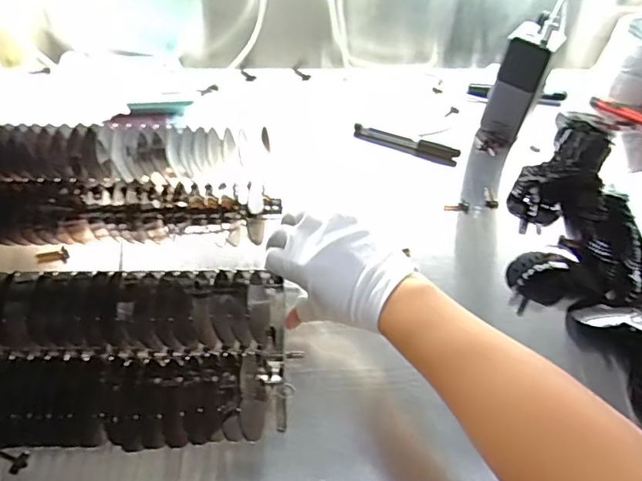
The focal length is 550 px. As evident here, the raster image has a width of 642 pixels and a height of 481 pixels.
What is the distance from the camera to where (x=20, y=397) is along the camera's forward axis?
1.075 ft

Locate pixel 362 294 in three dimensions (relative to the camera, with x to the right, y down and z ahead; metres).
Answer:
(0.030, 0.040, 0.407)

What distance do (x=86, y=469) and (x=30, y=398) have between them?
175mm

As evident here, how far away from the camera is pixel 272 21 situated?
2.475 ft

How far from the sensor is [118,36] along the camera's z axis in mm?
889

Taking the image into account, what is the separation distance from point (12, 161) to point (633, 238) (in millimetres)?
603

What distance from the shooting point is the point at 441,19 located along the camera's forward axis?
2.899ft

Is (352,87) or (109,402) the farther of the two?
(352,87)

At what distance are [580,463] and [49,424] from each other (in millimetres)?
287

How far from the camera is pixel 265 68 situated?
77.8cm

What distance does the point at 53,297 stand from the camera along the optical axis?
377 mm

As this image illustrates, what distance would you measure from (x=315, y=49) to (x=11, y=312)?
58.4 centimetres

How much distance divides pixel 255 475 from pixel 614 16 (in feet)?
2.589

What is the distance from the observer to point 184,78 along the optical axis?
28.82 inches

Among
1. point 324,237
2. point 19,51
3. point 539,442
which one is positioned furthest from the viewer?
point 19,51

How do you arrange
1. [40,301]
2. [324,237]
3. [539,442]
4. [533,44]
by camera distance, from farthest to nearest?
1. [533,44]
2. [324,237]
3. [40,301]
4. [539,442]

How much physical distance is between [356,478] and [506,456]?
0.158 m

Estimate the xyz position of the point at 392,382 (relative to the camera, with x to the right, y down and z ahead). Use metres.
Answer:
(0.063, 0.127, 0.493)

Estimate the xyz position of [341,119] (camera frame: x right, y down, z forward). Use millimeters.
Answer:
(28, -166, 761)

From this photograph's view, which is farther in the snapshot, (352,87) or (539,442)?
(352,87)

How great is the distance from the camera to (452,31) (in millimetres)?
878

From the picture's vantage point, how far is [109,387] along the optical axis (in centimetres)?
33.6

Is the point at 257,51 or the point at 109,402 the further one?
the point at 257,51
